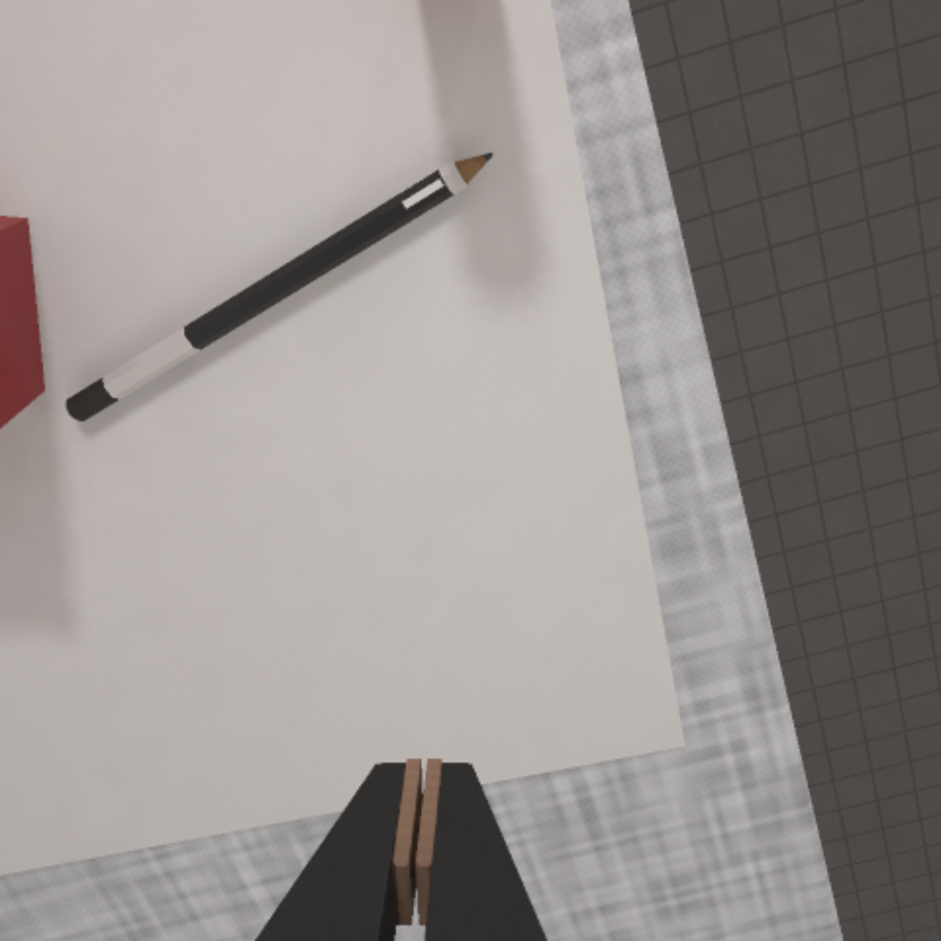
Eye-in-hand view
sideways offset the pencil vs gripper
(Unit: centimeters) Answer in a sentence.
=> In the left-right direction, the pencil is displaced from the claw by 4.9 centimetres to the left.
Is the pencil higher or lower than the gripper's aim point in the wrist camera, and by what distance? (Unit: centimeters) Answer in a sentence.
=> The up/down move of the end effector in its own frame that lines it up with the pencil is 2.5 centimetres up.
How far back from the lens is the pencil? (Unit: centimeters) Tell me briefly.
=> The camera is separated from the pencil by 26.4 centimetres.
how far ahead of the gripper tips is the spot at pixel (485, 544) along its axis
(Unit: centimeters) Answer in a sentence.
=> In the gripper's forward direction, the gap from the tips to the spot at pixel (485, 544) measures 17.1 centimetres.
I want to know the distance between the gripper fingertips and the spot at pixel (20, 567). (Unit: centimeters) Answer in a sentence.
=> The gap from the gripper tips to the spot at pixel (20, 567) is around 22.3 centimetres.
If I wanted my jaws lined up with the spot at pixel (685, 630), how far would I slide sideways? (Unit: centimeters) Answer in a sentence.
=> The lateral move that lines the hand up with the spot at pixel (685, 630) is 6.5 centimetres to the right.
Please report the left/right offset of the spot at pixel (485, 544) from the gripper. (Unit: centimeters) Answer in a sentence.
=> The side-to-side move that centers the gripper on the spot at pixel (485, 544) is 0.3 centimetres to the right.
